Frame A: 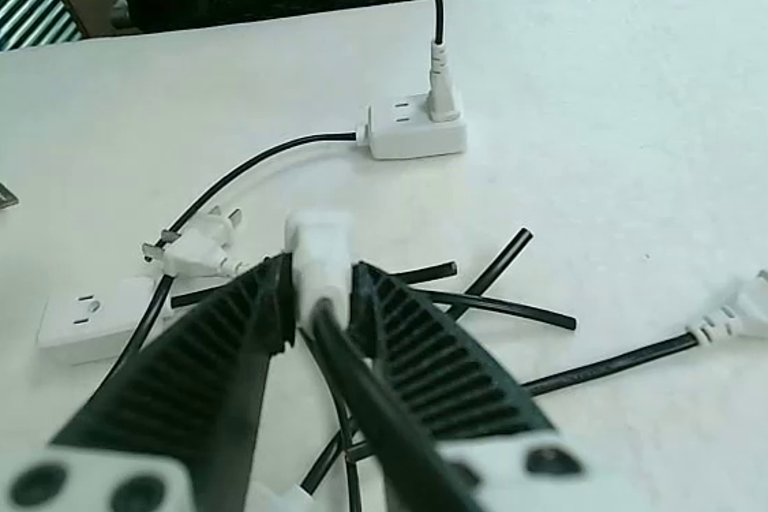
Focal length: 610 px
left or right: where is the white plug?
left

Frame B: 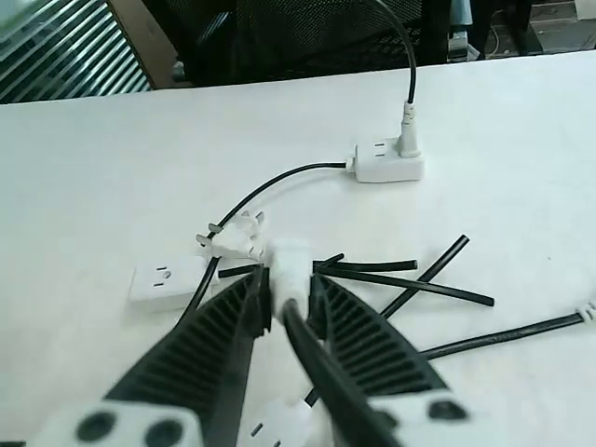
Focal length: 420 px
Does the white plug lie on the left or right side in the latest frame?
left

